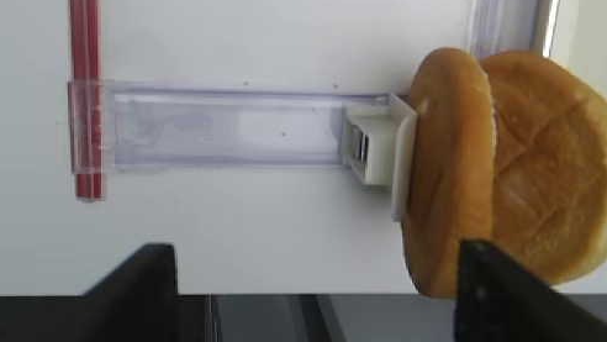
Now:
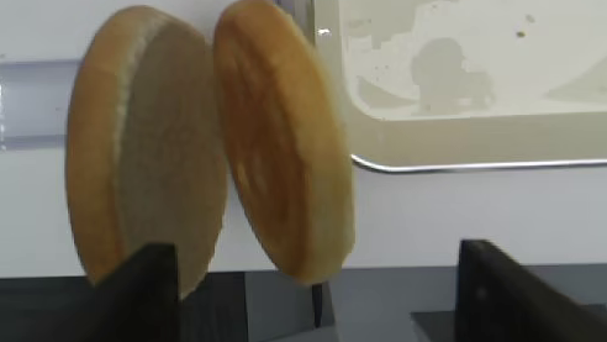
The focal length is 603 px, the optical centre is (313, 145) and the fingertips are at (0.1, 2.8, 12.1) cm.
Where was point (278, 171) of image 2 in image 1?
[556, 185]
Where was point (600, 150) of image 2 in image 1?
out of view
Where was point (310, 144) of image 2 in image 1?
out of view
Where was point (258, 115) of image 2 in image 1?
[536, 140]
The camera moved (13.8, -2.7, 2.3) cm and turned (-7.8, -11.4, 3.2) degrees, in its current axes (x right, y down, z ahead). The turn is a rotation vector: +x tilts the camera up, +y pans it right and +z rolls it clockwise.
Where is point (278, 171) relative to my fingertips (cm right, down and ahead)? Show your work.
In image 1: (556, 185)
Lens distortion: small
With the camera's turn undone = (556, 185) rotated by (7.8, 11.4, -3.2) degrees = (710, 84)
Parallax in x = 710 - 278 = 432 px
Pixels from centre = 710 - 313 = 397 px
Depth = (focal length * move right - pixels from centre * move ahead) / parallax = (603 * 13.8 - 397 * 2.3) / 432 = (8321.4 - 913.1) / 432 = 7408.3 / 432 = 17.1 cm
Right of the camera = (x - centre x) * depth / focal length = (278 - 313) * 17.1 / 603 = -1.0 cm
Down from the camera = (y - centre y) * depth / focal length = (171 - 145) * 17.1 / 603 = 0.7 cm
From the fingertips = (right, down, depth) - fingertips = (-1.0, 0.7, 17.1) - (0.1, 2.8, 12.1) = (-1.1, -2.1, 5.0) cm
Is that point where the fingertips would close? no
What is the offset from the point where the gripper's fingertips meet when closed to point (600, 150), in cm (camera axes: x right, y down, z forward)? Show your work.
In image 1: out of view, so can't triangulate
Depth ~ 21.4 cm
Right of the camera = (x - centre x) * depth / focal length = (600 - 313) * 21.4 / 603 = 10.2 cm
Down from the camera = (y - centre y) * depth / focal length = (150 - 145) * 21.4 / 603 = 0.2 cm
From the fingertips = (right, down, depth) - fingertips = (10.2, 0.2, 21.4) - (0.1, 2.8, 12.1) = (10.1, -2.6, 9.3) cm
Is that point where the fingertips would close? no
